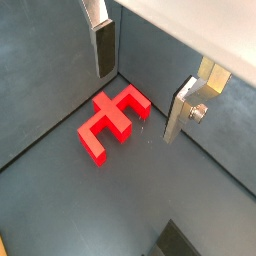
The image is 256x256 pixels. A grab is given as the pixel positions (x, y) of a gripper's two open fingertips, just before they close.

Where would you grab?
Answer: [[129, 118], [157, 106]]

